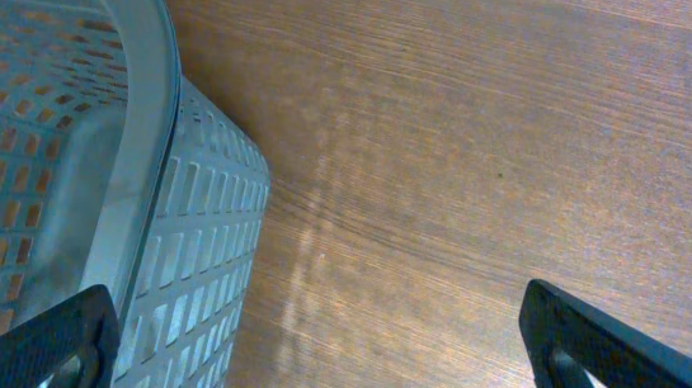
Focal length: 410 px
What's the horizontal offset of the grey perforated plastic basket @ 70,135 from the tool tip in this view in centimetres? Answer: The horizontal offset in the image from the tool tip to the grey perforated plastic basket @ 70,135 is 27.0 cm to the left.
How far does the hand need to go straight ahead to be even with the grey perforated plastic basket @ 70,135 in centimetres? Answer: In the pointing direction, the distance still to close between the jaws and the grey perforated plastic basket @ 70,135 is 33.4 cm.
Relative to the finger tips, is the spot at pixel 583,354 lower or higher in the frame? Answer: In the frame, the spot at pixel 583,354 appears lower than the finger tips.
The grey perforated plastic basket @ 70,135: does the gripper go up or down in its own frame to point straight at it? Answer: To aim directly at the grey perforated plastic basket @ 70,135, the end effector must shift, in its own frame, down.
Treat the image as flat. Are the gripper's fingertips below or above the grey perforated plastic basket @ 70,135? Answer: In the image, the gripper's fingertips are below the grey perforated plastic basket @ 70,135.
